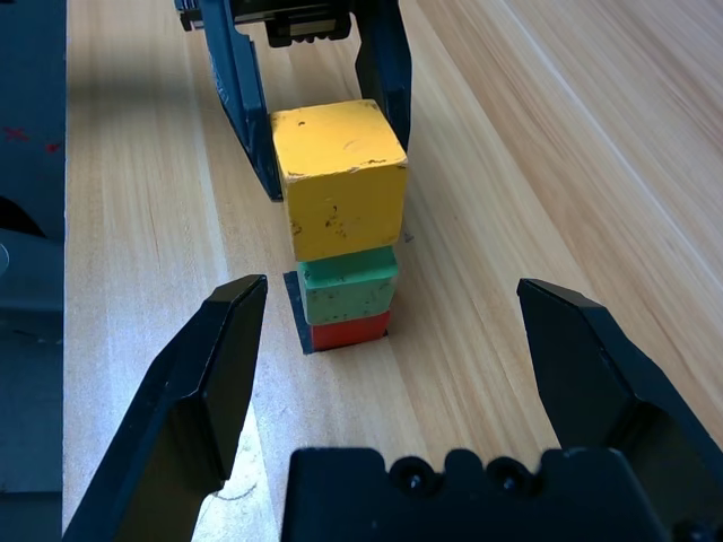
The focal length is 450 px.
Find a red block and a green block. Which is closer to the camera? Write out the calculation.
Red block: at (353, 332), depth ~ 23.2 cm
Green block: at (350, 287), depth ~ 19.0 cm
Compare the depths: 19.0 < 23.2
Closer to the camera: green block
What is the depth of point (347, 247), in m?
0.173
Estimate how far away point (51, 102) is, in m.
1.346
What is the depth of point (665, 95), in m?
0.368
